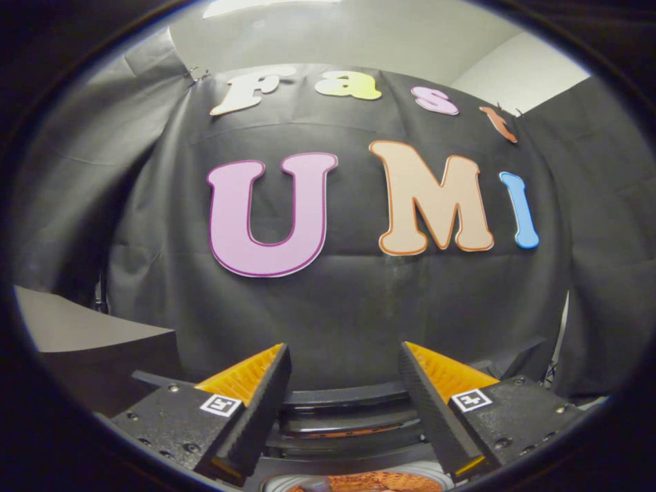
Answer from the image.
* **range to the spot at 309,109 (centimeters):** 52.8
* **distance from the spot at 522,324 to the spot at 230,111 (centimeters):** 113.1
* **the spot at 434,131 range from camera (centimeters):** 53.3
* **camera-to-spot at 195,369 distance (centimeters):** 38.8
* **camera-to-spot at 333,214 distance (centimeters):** 44.1
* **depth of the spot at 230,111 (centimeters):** 52.9
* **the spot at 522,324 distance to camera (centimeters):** 42.8
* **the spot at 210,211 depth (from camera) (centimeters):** 46.2
